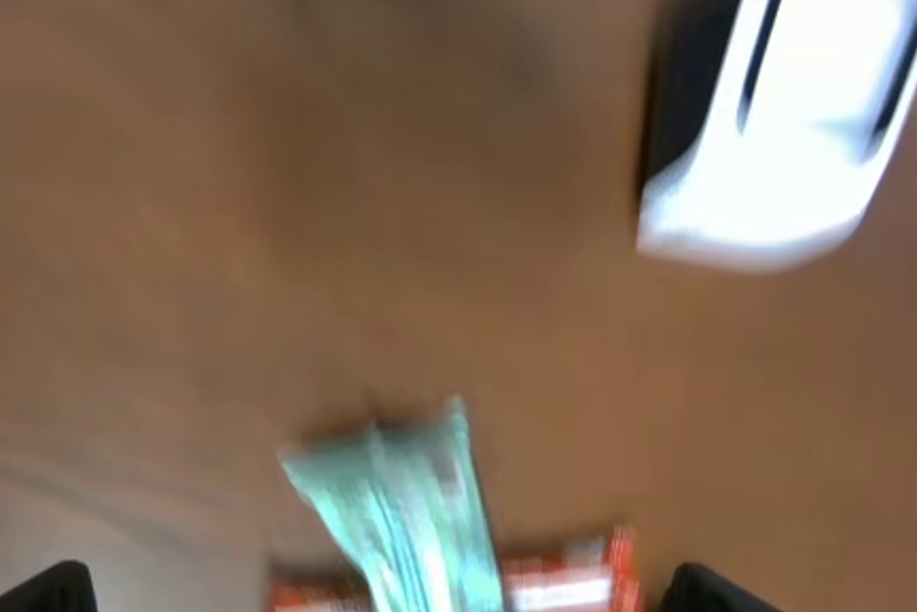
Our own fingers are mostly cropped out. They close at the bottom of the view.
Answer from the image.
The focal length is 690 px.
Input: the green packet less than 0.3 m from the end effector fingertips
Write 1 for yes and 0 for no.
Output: 1
